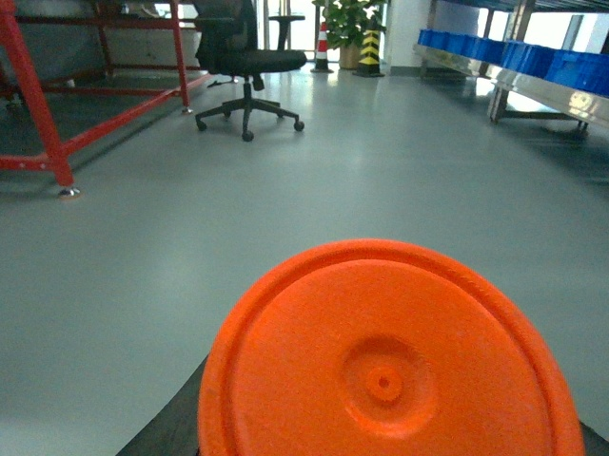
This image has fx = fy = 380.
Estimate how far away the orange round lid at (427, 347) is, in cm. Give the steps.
Physical span ≈ 6.1 cm
Endpoints: (212, 347), (546, 347)
Span in the image = 546 - 212 = 334 px
Distance = focal length * physical span / span in the image = 380 * 6.1 / 334 = 6.9 cm
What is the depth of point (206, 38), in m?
2.045
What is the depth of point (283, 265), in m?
0.073
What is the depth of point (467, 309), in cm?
7.0
